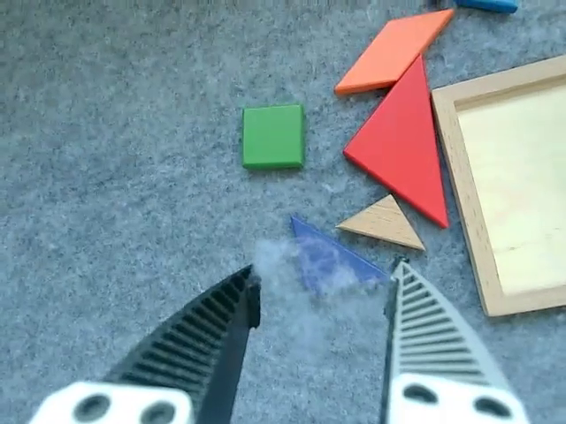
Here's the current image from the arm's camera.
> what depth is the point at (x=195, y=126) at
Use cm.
24.5cm
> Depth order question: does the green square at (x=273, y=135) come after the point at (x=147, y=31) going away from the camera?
no
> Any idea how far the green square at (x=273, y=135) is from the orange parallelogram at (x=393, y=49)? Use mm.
80mm
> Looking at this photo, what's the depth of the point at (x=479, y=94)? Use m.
0.205m
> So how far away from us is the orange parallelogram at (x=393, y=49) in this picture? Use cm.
21.7cm
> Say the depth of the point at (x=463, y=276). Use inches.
8.1in
